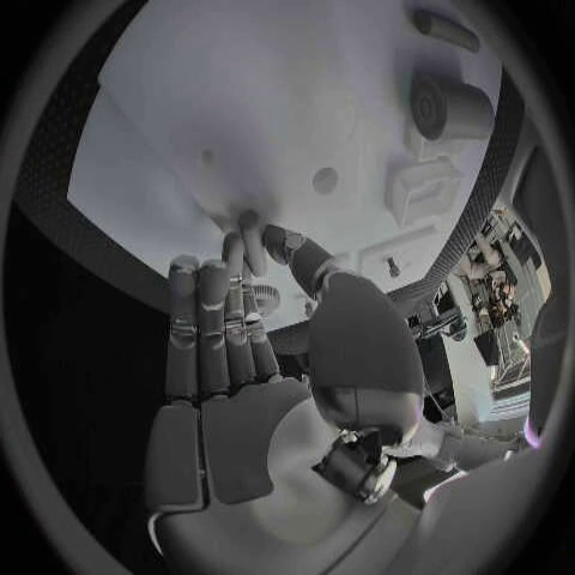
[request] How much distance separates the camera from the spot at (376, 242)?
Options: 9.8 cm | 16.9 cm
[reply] 16.9 cm
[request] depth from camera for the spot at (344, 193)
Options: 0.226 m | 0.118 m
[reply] 0.118 m
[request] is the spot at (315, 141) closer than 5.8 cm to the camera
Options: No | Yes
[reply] No
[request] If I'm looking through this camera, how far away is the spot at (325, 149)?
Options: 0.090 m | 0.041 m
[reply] 0.090 m
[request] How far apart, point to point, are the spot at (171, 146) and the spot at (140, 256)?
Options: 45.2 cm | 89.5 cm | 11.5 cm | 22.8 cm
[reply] 11.5 cm
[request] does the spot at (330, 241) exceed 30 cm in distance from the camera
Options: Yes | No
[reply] No
